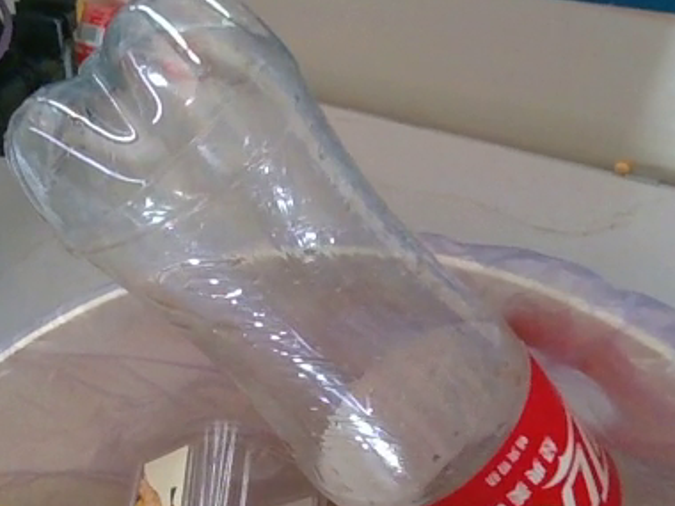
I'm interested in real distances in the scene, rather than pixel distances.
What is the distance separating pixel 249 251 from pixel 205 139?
0.079 ft

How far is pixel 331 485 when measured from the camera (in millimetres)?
162

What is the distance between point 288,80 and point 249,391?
7.0 cm

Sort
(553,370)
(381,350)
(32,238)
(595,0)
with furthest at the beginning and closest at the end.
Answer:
(32,238) > (595,0) > (553,370) > (381,350)

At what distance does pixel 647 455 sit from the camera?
17.9 cm

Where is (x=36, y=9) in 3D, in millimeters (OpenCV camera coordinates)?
(-284, -230, 643)

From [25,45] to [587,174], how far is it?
510mm

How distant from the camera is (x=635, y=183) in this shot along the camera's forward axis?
1.833 ft

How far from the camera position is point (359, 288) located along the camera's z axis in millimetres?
150

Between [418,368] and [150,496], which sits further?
[150,496]

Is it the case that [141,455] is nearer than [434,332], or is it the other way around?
[434,332]

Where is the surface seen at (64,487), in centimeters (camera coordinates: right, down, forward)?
(-8.7, 7.5, 21.2)

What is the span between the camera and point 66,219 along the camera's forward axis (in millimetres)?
132

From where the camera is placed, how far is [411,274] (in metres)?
0.155

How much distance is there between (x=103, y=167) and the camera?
0.126 metres

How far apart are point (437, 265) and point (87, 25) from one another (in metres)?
0.636

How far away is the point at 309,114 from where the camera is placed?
142 mm

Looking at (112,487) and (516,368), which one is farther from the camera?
(112,487)

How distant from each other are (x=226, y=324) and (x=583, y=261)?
1.403 feet

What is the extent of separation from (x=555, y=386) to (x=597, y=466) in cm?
2.4

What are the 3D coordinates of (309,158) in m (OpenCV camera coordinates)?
(-0.006, -0.019, 0.140)

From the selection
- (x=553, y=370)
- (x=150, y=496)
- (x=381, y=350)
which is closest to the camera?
(x=381, y=350)

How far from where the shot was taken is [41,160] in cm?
12.6
